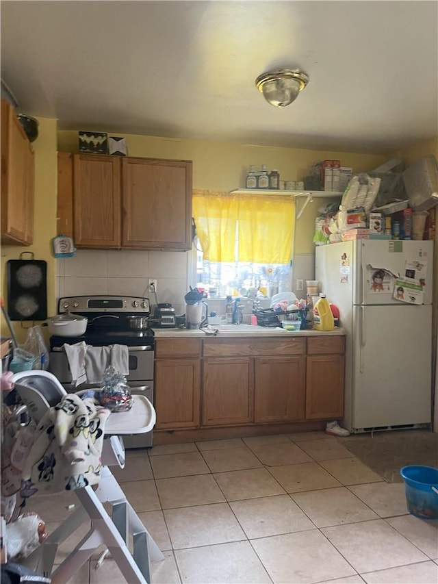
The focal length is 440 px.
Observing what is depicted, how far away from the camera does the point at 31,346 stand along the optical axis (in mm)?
3008

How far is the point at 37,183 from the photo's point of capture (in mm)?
3283

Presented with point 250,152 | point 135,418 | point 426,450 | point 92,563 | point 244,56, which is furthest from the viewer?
point 250,152

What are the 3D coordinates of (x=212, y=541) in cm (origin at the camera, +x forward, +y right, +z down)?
(216, -3, 121)

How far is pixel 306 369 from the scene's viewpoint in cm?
359

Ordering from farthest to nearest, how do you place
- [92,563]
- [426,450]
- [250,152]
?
[250,152], [426,450], [92,563]

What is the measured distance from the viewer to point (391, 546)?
84.0 inches

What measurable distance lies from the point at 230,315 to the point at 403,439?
5.58ft

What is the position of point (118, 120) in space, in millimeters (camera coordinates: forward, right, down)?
(3371, -765, -1303)

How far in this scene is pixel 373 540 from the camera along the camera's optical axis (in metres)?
2.18

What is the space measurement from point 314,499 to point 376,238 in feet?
6.67

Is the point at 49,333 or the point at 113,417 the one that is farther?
the point at 49,333

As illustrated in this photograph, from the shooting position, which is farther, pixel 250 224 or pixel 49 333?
pixel 250 224

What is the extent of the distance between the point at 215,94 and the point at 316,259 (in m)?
1.85

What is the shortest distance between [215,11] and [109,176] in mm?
1671

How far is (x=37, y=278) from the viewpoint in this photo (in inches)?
132

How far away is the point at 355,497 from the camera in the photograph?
2594mm

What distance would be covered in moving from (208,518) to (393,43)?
265 cm

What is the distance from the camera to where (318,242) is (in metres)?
4.09

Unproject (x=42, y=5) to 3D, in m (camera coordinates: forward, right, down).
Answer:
(1.97, -0.78, -1.27)

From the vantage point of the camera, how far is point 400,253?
3.56 meters

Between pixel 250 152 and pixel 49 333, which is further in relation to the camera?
pixel 250 152

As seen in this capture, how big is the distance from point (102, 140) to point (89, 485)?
8.82ft
